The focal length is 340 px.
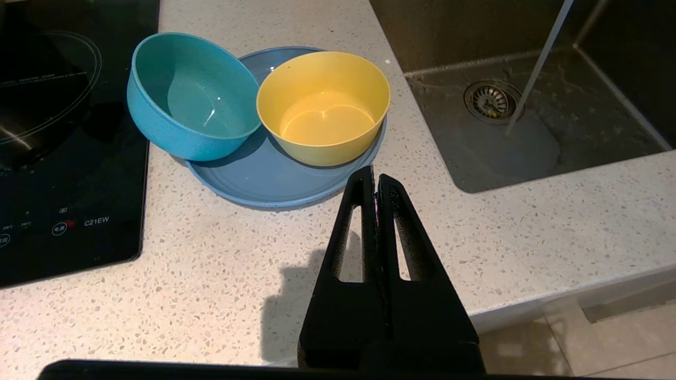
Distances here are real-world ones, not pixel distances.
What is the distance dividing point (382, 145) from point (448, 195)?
81 mm

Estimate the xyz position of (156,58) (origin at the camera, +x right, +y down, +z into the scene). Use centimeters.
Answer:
(-15.4, -11.6, 28.8)

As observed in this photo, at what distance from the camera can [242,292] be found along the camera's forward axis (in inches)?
10.88

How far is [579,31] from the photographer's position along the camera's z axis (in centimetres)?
64.0

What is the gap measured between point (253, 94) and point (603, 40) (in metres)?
0.648

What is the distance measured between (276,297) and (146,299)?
10.5 cm

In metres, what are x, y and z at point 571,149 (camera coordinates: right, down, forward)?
(0.373, -0.074, 0.546)

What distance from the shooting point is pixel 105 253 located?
29.0cm

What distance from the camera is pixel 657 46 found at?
0.532 m

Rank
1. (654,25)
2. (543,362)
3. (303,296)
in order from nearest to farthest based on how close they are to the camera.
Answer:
(303,296) < (654,25) < (543,362)

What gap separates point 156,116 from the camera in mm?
254

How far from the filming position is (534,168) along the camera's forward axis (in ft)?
1.736

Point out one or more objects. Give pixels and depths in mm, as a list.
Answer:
- yellow bowl (323, 105): 350 mm

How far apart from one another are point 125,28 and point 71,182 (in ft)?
0.772

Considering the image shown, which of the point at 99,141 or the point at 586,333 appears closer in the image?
the point at 99,141

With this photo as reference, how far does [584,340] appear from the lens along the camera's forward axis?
889mm

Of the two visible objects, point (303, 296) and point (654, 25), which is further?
point (654, 25)

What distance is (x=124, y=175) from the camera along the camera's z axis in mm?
329
